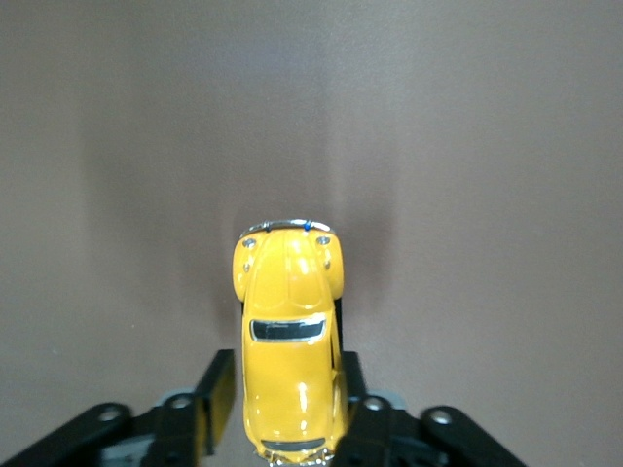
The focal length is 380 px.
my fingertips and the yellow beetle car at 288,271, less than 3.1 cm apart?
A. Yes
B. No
B
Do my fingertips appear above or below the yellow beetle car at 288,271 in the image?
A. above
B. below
B
